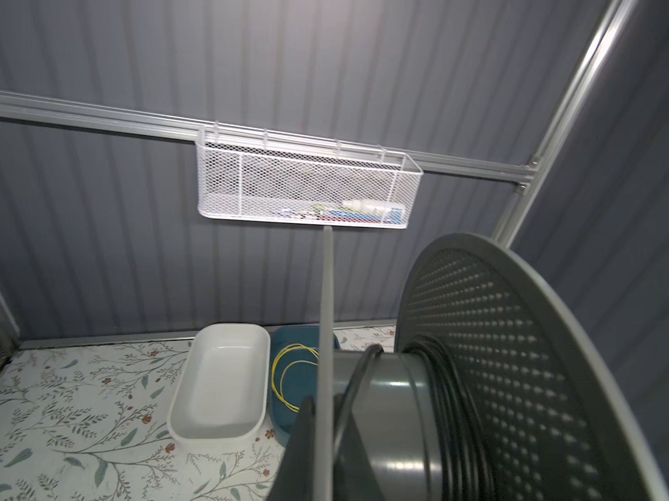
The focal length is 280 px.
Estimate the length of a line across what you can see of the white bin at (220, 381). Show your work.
True size ≈ 24.6 cm
Opposite edges: (213, 451), (224, 323)
Size in pixels = √((224 - 213)² + (451 - 323)²) = 128 px
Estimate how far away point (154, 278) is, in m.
0.64
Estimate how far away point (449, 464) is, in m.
0.10
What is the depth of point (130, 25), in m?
0.42
